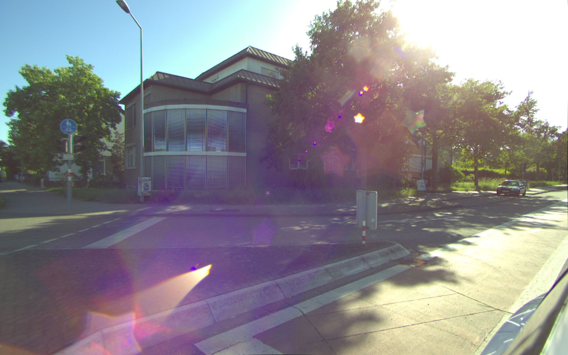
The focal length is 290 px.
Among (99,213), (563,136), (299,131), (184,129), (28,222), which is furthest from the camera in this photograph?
(563,136)

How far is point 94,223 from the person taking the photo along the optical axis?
29.5ft

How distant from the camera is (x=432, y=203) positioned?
622 inches

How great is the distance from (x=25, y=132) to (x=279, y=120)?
24.0 metres

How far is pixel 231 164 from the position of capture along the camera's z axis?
71.5ft

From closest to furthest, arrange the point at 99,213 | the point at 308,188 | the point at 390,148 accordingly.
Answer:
the point at 99,213 < the point at 308,188 < the point at 390,148

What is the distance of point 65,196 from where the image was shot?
56.7 ft

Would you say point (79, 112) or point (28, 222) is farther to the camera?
point (79, 112)

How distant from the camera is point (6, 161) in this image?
4928 cm

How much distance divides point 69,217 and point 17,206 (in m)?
4.84

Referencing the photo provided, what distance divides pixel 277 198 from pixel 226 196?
2587 mm

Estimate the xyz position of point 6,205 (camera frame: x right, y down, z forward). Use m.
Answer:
(-12.03, 1.32, 12.91)

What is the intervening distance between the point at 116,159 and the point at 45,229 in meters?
26.2

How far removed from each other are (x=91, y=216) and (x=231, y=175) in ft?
39.3

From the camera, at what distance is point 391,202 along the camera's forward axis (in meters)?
15.9

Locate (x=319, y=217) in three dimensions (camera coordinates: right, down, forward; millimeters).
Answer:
(1494, 1589, 11077)

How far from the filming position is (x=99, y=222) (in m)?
9.03

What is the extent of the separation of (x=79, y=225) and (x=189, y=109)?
1384 centimetres

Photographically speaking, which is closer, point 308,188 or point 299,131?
point 308,188

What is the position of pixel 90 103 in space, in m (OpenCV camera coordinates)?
(-18.65, -6.61, 28.83)

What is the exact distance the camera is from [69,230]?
7833 mm

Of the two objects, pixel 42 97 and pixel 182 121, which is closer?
pixel 182 121

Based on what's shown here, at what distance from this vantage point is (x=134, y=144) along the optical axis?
2794 cm
